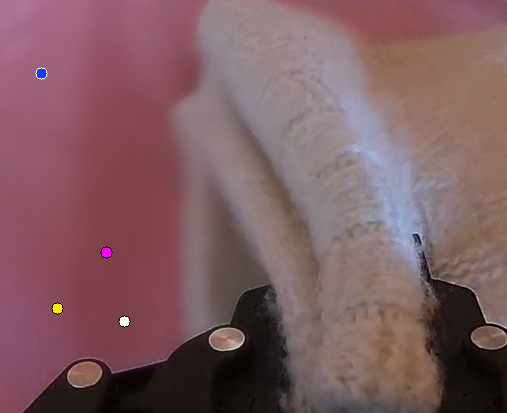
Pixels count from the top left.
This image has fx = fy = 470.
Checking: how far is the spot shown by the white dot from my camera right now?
Around 19.5 centimetres.
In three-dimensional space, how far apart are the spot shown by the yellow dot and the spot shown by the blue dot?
I'd say 12.0 centimetres.
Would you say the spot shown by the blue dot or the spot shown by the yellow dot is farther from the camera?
My answer is the spot shown by the blue dot.
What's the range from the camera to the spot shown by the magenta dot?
Maybe 20.4 centimetres.
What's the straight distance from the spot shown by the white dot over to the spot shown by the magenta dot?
Just about 3.1 centimetres.
